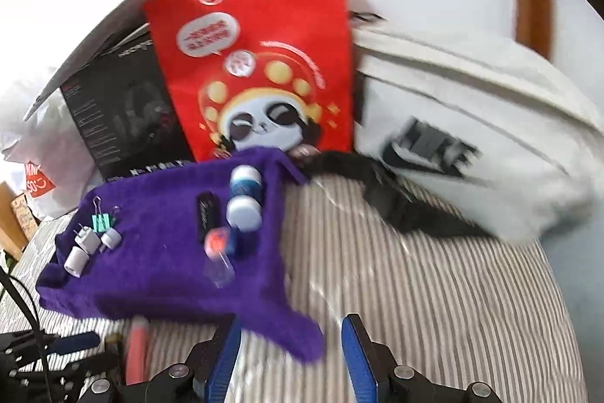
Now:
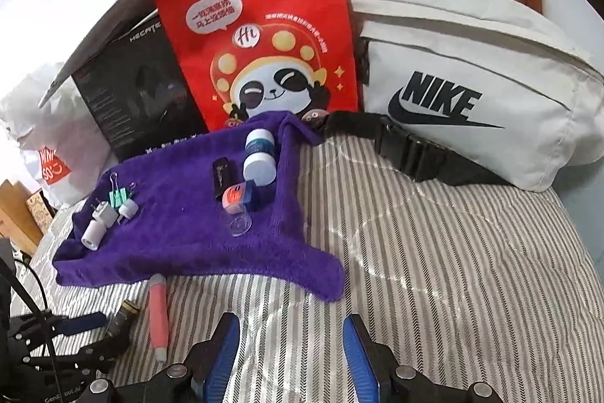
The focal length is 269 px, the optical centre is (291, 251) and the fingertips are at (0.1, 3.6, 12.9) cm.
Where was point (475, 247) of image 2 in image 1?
[454, 311]
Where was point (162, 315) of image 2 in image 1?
[145, 361]
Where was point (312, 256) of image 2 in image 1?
[292, 317]
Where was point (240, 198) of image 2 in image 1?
[223, 246]
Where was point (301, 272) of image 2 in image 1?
[280, 332]
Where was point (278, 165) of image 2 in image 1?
[263, 212]
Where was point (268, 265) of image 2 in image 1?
[249, 320]
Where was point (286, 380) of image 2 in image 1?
out of view
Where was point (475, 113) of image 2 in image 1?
[469, 168]
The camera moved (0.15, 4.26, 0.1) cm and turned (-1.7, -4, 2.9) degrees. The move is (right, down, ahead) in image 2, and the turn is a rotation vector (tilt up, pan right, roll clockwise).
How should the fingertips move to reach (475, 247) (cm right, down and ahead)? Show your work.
In image 1: (454, 311)
Lens distortion: too large to triangulate
Depth by eye ≈ 19.7 cm
Right of the camera ≈ 16.2 cm
Down from the camera ≈ -0.3 cm
From the fingertips = (right, down, depth) - fingertips = (16.2, -0.3, 19.7) - (0.1, 3.6, 12.9) = (16.1, -3.9, 6.8) cm
Between the fingers? no
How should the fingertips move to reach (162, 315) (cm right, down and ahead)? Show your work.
In image 1: (145, 361)
Lens distortion: too large to triangulate
Depth by eye ≈ 21.5 cm
Right of the camera ≈ -11.5 cm
Down from the camera ≈ 5.8 cm
From the fingertips = (right, down, depth) - fingertips = (-11.5, 5.8, 21.5) - (0.1, 3.6, 12.9) = (-11.6, 2.2, 8.6) cm
Between the fingers? no
